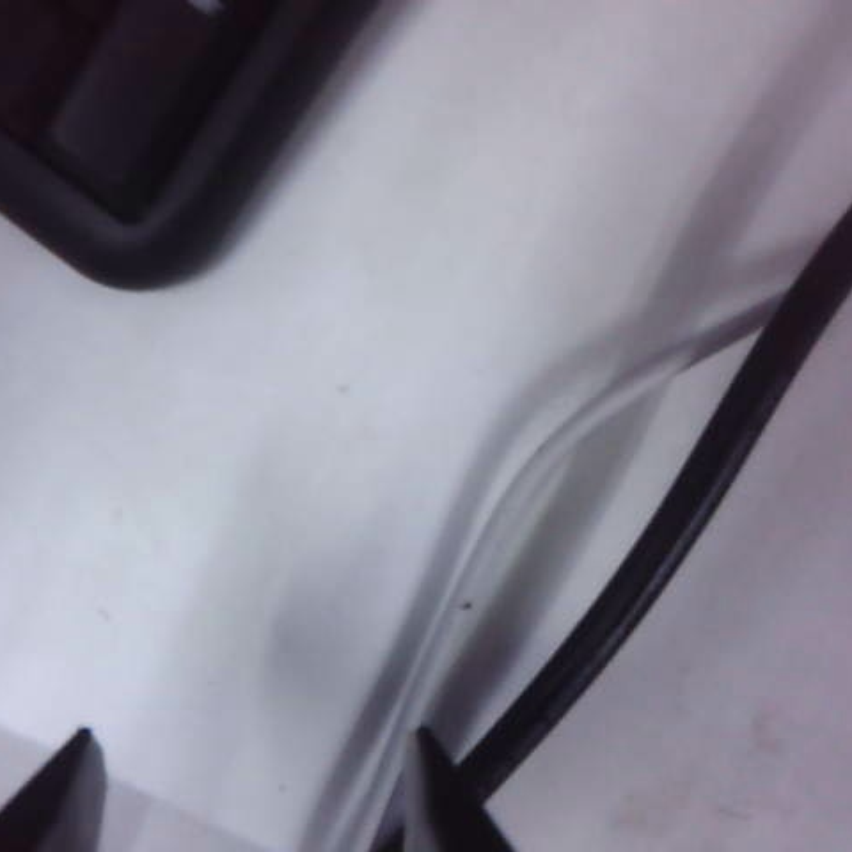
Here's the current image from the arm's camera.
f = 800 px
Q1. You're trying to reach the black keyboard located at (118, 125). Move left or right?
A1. Left

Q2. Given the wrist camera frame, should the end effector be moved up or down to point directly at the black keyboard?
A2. Up

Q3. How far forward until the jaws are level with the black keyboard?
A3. Approximately 2.3 inches

